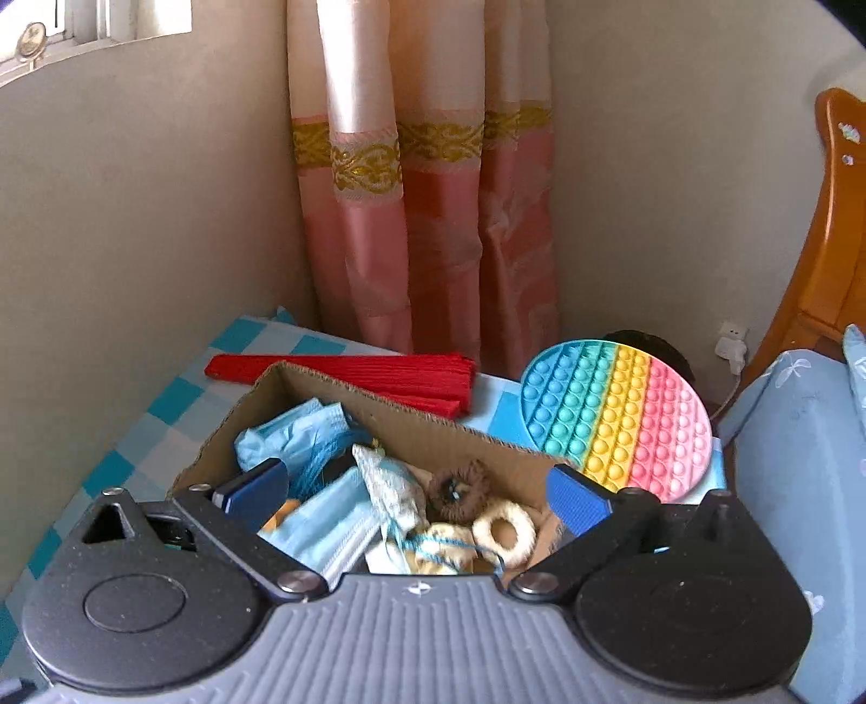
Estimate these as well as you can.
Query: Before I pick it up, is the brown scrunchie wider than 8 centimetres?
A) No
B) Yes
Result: A
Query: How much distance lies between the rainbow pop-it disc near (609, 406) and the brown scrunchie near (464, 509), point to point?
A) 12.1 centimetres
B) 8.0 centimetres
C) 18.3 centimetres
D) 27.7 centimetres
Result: C
